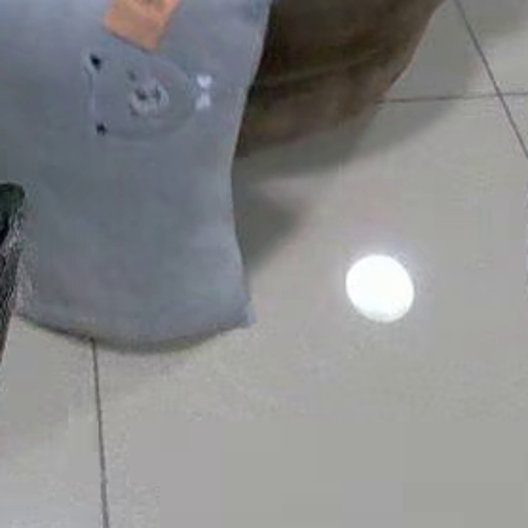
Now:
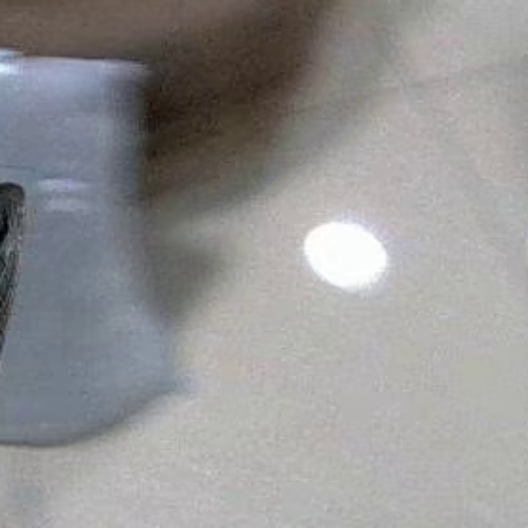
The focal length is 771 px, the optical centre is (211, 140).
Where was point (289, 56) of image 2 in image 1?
[401, 28]
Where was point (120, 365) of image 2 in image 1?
[207, 281]
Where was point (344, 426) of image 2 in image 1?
[398, 386]
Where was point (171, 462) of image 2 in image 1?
[233, 388]
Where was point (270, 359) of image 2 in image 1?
[335, 314]
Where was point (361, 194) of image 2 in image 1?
[439, 182]
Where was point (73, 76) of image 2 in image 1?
out of view
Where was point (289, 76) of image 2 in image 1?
[395, 50]
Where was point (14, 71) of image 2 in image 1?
out of view
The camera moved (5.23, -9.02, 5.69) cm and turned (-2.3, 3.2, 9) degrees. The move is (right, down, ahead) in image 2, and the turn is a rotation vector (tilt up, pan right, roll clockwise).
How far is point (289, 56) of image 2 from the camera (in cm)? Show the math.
Same point in image 1: (401, 28)
Lens distortion: small
Without the rotation = (401, 28) rotated by (2.3, -3.2, -9) degrees = (335, -27)
Disparity in y = -27 − 56 = -83 px
Pixels from centre = -27 − 140 = -167 px
Depth = (focal length × move down − pixels from centre × move ahead) / disparity = (771 × (-9.02) − (-167) × 5.69) / (-83) = (-6954.42 − (-950.23)) / (-83) = -6004.19 / (-83) = 72.3 cm
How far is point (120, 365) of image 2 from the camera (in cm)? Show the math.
Same point in image 1: (207, 281)
Lens distortion: small
Without the rotation = (207, 281) rotated by (2.3, -3.2, -9) degrees = (184, 252)
Disparity in y = 252 − 365 = -113 px
Pixels from centre = 252 − 140 = 112 px
Depth = (focal length × move down − pixels from centre × move ahead) / disparity = (771 × (-9.02) − 112 × 5.69) / (-113) = (-6954.42 − 637.28) / (-113) = -7591.7 / (-113) = 67.2 cm
